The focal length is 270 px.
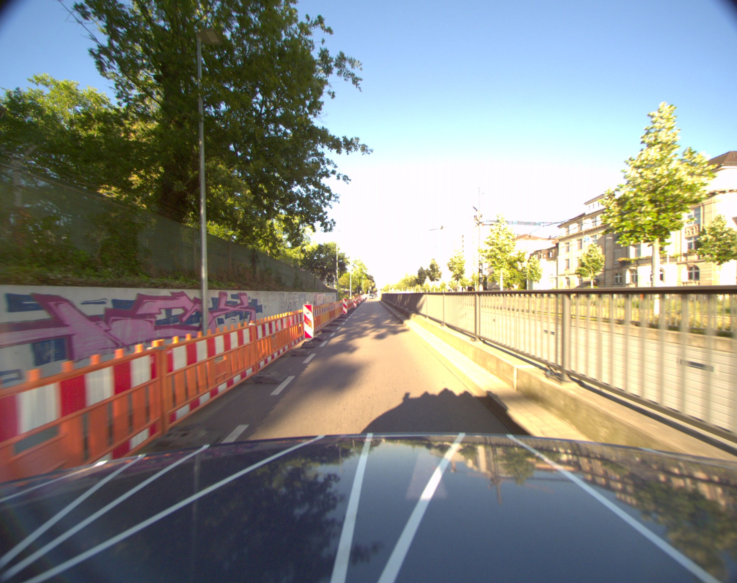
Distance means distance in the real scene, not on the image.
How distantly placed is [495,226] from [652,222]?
10.9 m

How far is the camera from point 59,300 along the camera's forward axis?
4284 millimetres

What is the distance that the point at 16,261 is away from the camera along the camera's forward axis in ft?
16.5

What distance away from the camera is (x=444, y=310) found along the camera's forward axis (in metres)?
7.72

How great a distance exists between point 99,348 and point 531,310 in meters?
7.09

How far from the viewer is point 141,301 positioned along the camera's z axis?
229 inches

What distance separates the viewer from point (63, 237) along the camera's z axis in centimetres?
593

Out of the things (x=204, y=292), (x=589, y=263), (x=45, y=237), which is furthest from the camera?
(x=589, y=263)

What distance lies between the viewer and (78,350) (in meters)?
4.54

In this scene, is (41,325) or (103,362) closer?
(41,325)

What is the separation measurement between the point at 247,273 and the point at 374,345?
879 centimetres

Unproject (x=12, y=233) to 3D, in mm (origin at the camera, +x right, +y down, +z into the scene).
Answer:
(-6548, -1062, 5076)

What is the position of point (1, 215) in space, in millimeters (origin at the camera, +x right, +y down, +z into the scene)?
(-6535, -1347, 4925)

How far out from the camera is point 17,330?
12.4 feet

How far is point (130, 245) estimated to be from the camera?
7469 mm

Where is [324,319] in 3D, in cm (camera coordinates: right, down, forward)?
(-200, 128, 1238)

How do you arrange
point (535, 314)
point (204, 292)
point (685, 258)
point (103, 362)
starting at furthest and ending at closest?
point (685, 258) > point (204, 292) > point (103, 362) > point (535, 314)

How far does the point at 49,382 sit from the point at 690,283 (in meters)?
56.8

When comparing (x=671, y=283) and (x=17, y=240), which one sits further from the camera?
(x=671, y=283)

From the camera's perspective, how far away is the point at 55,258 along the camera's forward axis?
572 cm

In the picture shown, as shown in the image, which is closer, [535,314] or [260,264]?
[535,314]

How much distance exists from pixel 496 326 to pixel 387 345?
178 inches

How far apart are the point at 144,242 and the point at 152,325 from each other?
3.34 meters
